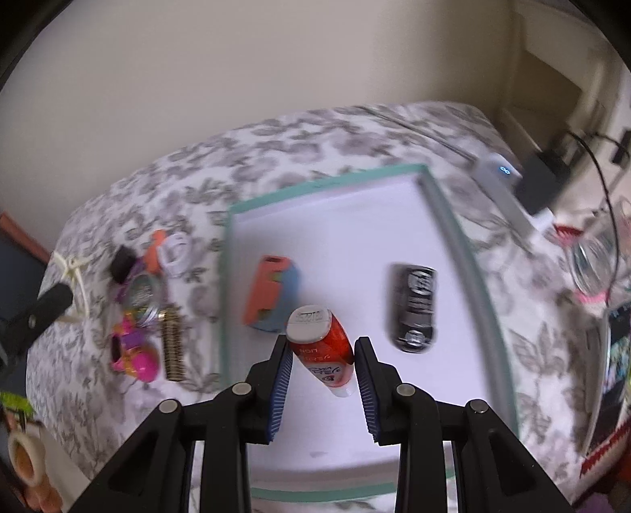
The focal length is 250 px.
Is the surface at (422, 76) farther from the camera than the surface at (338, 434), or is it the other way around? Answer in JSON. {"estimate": "surface at (422, 76)"}
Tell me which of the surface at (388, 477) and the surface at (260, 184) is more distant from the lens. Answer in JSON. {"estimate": "surface at (260, 184)"}
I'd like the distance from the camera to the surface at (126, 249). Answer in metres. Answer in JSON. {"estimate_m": 0.302}
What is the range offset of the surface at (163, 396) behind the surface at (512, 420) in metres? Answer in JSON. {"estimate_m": 0.092}
